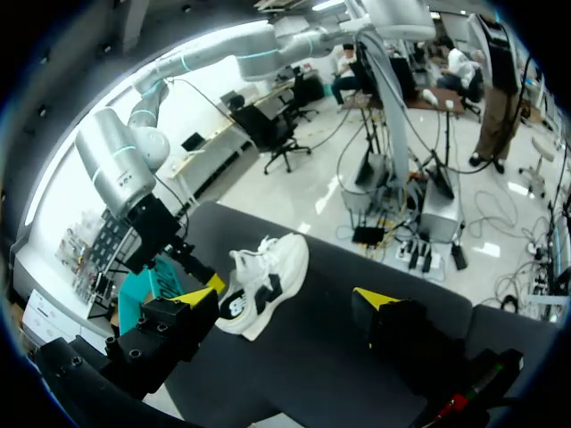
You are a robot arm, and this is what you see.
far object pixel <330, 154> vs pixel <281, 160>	Pixel <281, 160>.
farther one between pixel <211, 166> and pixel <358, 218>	Pixel <211, 166>.
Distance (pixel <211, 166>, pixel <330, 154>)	2.21 metres.
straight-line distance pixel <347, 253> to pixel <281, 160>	2.30 metres.
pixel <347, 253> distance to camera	0.42 metres.
